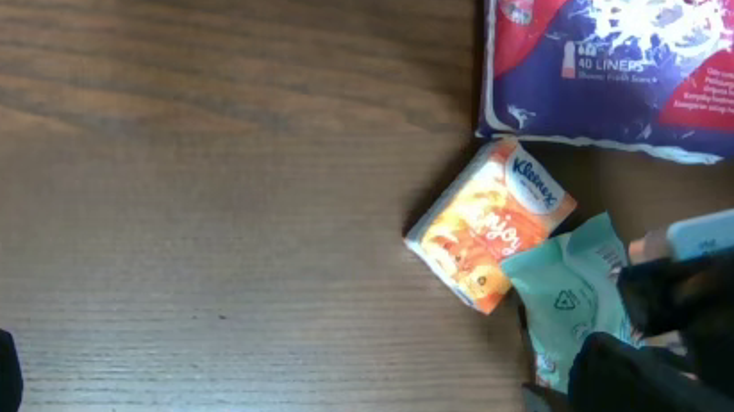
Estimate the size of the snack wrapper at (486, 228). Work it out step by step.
True span: about 7.5 cm
Opposite edges: (443, 278), (541, 167)
Span in pixels = sqrt((541 - 443)^2 + (278 - 167)^2) = 148 px
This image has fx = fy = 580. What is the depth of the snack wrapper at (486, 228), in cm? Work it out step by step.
Distance from the camera = focal length * true span / span in pixels = 580 * 7.5 / 148 = 29.4 cm
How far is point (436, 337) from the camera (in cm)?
30.4
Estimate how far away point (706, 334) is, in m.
0.17
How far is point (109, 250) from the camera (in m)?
0.28
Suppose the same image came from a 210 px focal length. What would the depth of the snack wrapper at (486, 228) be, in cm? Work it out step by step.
Distance from the camera = focal length * true span / span in pixels = 210 * 7.5 / 148 = 10.6 cm
